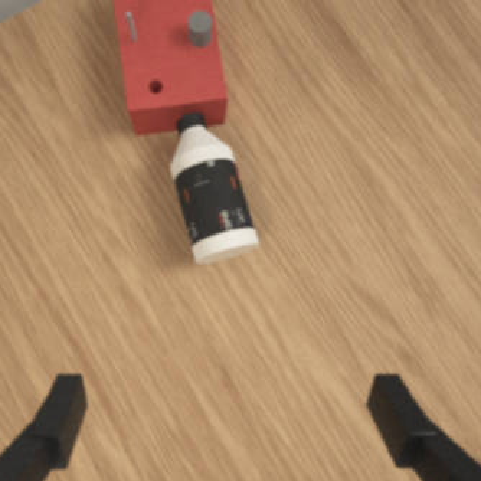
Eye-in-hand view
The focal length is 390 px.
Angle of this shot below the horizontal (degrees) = 77
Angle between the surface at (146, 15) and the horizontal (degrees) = 0
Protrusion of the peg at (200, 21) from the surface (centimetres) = 2
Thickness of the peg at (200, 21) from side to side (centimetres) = 2
